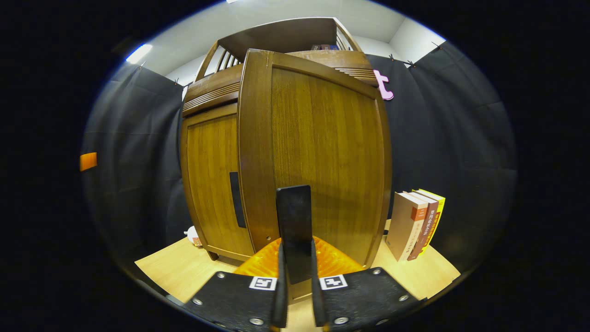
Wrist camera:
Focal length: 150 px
[request] Tell me the distance between the point at [287, 106] and the point at [246, 232]. (Unit: mm) Roughly is fine. Format: JSON
[reply] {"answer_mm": 365}
[request] Tell me the distance between the point at [215, 198] and the point at [384, 121]. (Unit: mm) Roughly is fine. Format: JSON
[reply] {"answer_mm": 478}
[request] Tell me the distance between the point at [369, 83] and the point at [273, 108]. (Unit: mm) Roughly is fine. Format: JSON
[reply] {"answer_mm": 259}
[request] For this image, determine the depth of the point at [215, 198]. (Unit: mm) Roughly is fine. Format: JSON
[reply] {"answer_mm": 361}
[request] Can you tell how far the point at [384, 121] is from the camera? (Unit: mm) Roughly is fine. Format: JSON
[reply] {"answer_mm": 263}
[request] How far from the camera would you say the point at [246, 232] is? (Unit: mm) Roughly is fine. Format: JSON
[reply] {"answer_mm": 355}
